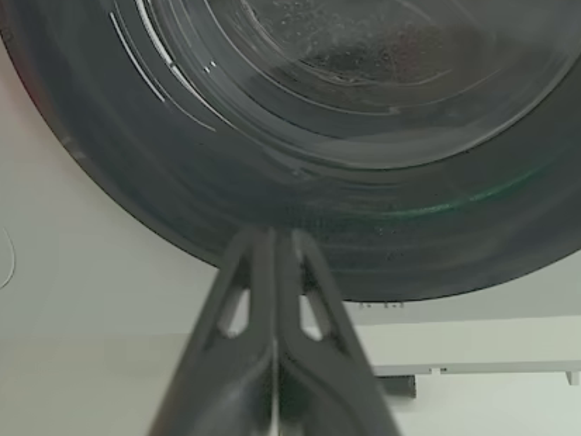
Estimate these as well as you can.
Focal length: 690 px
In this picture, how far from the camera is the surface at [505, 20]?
approx. 42.8 centimeters
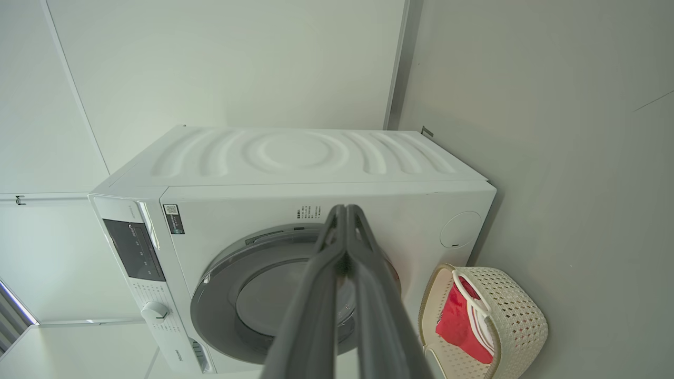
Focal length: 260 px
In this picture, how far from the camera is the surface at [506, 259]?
approx. 53.9 centimeters
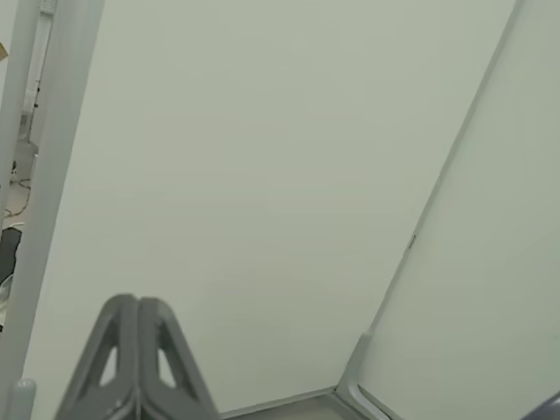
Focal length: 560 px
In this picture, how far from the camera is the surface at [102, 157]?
approx. 66.0 centimeters
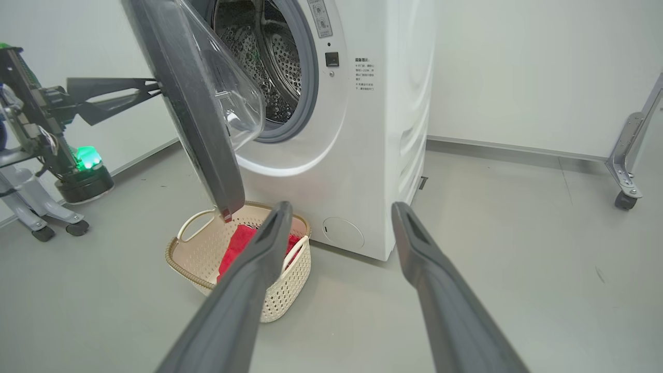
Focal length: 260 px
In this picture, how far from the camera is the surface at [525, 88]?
approx. 73.4 centimeters
